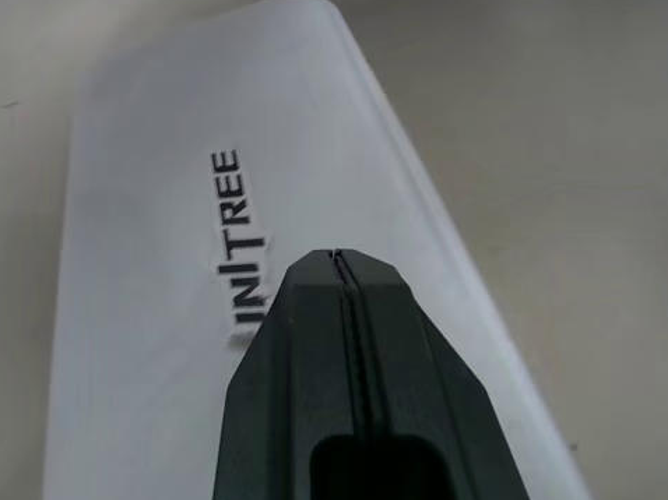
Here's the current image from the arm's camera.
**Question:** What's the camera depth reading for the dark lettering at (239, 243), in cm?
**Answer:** 11.8 cm

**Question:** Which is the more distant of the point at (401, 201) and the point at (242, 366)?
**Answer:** The point at (401, 201)

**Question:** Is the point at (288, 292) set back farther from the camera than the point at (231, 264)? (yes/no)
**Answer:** No

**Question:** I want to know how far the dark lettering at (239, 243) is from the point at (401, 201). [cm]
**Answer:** 3.7 cm

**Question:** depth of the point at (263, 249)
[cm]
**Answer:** 11.6 cm

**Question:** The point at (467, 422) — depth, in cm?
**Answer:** 6.1 cm

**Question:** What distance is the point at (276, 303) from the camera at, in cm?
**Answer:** 7.3 cm

